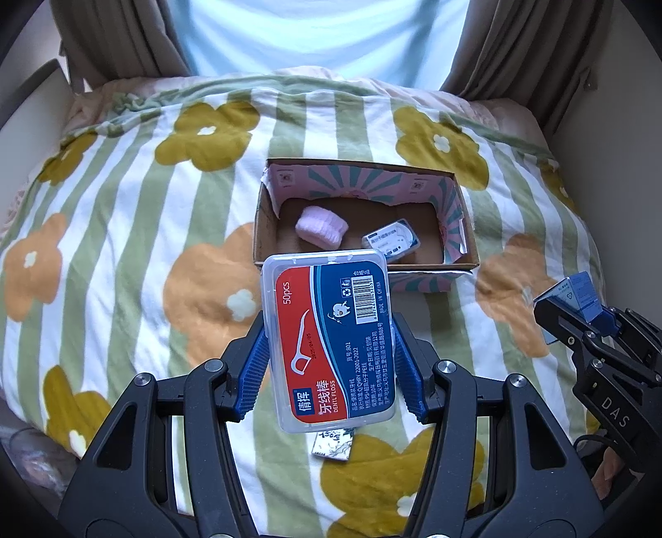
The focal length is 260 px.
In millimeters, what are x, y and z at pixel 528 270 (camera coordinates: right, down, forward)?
(436, 37, 440)

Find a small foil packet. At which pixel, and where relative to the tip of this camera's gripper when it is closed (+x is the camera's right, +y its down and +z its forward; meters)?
[333,445], offset (0.003, 0.211, 0.130)

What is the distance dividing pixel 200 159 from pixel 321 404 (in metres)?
0.52

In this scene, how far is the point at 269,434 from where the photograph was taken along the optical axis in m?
0.27

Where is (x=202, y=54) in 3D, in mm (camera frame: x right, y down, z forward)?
(-506, -782, 674)

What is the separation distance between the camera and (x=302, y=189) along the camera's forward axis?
430 millimetres

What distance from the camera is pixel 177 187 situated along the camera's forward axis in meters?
0.42

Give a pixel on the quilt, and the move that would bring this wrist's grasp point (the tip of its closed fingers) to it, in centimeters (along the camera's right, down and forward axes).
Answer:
(124, 248), offset (-38.9, -4.4, 23.3)

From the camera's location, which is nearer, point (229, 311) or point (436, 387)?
point (436, 387)

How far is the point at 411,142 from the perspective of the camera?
0.53 meters

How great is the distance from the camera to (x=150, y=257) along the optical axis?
14.56 inches

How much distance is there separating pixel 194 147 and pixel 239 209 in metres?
0.20

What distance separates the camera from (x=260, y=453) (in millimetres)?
253

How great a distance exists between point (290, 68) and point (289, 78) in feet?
0.24

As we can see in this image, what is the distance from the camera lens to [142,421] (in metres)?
0.04

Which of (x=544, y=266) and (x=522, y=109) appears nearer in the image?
(x=544, y=266)

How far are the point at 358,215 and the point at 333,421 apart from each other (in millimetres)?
390

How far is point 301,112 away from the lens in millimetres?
549

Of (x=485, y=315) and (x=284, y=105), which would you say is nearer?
(x=485, y=315)
